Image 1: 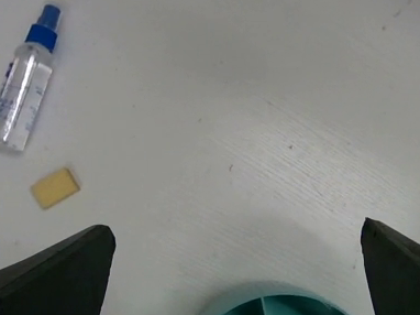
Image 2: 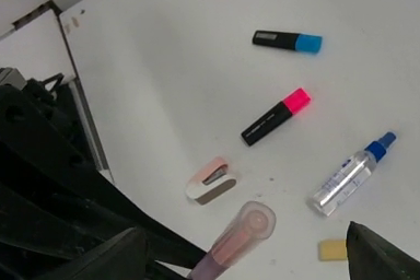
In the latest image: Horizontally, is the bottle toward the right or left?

Right.

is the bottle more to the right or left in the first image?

Left.

